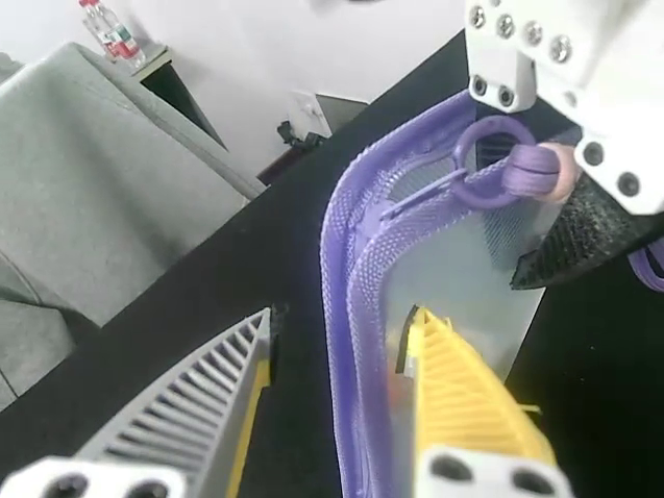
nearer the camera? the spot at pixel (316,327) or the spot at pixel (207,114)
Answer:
Looks like the spot at pixel (316,327).
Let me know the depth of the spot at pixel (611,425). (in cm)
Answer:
About 27.9 cm from the camera.
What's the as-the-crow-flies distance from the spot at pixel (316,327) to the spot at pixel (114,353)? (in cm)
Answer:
Just about 24.8 cm.
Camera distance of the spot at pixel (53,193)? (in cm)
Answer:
73.2 cm, roughly.
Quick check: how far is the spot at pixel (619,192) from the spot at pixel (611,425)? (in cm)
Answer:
Around 22.0 cm, point to point.
